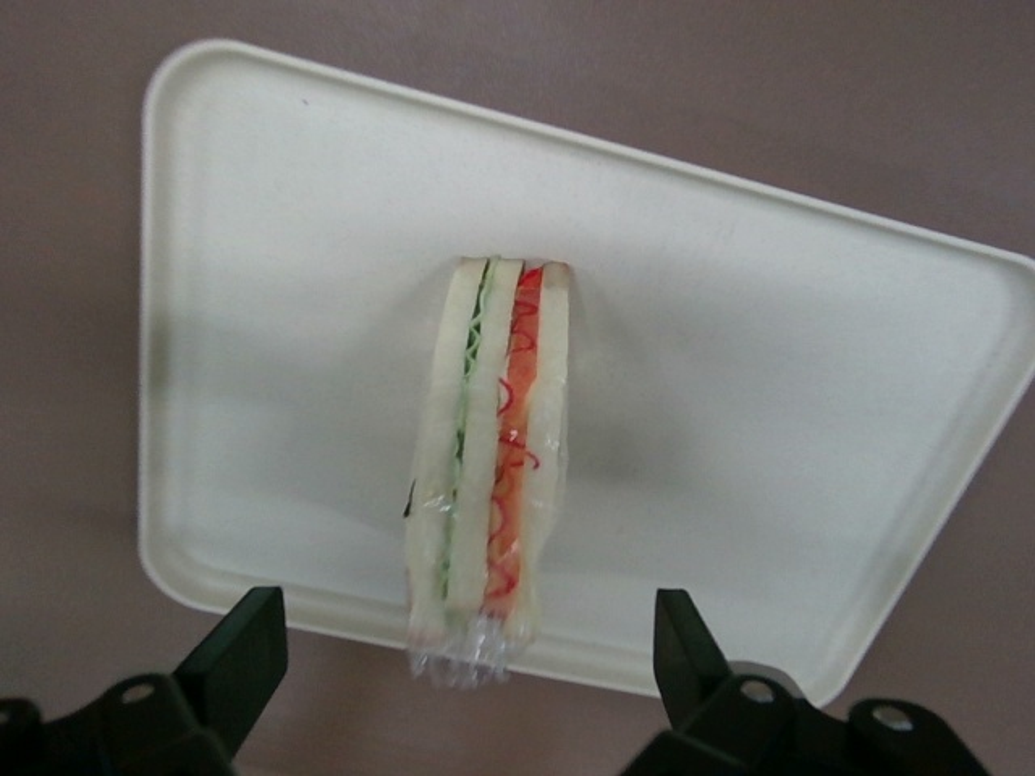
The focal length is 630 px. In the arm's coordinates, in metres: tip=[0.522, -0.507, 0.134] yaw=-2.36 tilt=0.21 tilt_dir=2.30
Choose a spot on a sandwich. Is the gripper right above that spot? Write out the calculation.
Sandwich: pixel (485, 469)
Spot straight below the gripper: (486, 498)
Gap right in the image ≈ 0.000 m
Gap up in the image ≈ 0.008 m
Image right, in the arm's axes = (cos(yaw), sin(yaw)) = (cos(-2.36), sin(-2.36)) = (-0.710, -0.704)
Image up, in the arm's axes = (-sin(yaw), cos(yaw)) = (0.704, -0.710)
Move = gap right × image right + gap up × image up = 0.000 × (-0.710, -0.704) + 0.008 × (0.704, -0.710) = (0.006, -0.006) m
Goal = tip + move = (0.522, -0.507) + (0.006, -0.006) = (0.528, -0.513) m
Length of the move = √(0.006² + (-0.006)²) = 0.008 m
Lined up (within 0.02 m)? 0.008 < 0.02, so yes
